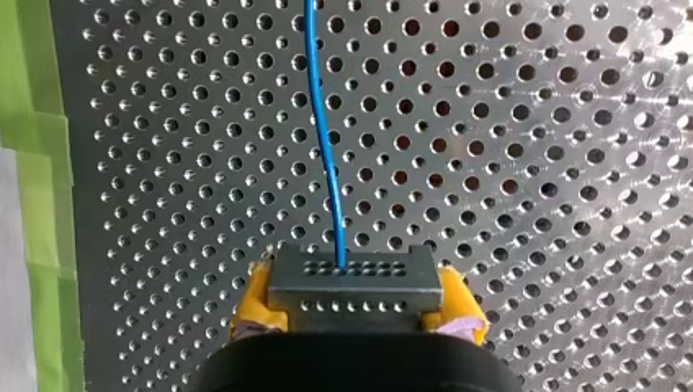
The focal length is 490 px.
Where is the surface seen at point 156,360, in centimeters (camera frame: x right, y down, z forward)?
(-13.8, 10.8, 35.4)

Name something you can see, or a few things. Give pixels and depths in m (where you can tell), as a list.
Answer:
- blue cable (327, 164)
- connector (352, 276): 0.111 m

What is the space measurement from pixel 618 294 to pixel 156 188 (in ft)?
0.928

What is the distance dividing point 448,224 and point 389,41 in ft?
0.350

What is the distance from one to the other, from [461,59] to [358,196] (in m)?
0.094

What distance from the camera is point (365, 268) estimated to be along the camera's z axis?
114mm

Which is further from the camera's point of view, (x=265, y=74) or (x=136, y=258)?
(x=136, y=258)

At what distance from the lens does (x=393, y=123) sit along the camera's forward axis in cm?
27.4

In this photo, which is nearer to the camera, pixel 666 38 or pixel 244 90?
pixel 666 38

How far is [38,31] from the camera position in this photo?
0.979ft

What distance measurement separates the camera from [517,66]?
253 mm

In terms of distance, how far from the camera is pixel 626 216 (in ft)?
0.866

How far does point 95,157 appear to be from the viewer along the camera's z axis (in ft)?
1.037

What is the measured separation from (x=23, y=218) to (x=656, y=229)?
1.300 ft

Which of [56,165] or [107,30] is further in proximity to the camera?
[56,165]

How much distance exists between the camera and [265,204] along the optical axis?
303mm

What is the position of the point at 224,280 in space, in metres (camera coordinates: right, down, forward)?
(-0.081, 0.046, 0.324)

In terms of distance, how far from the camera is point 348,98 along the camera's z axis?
274 millimetres
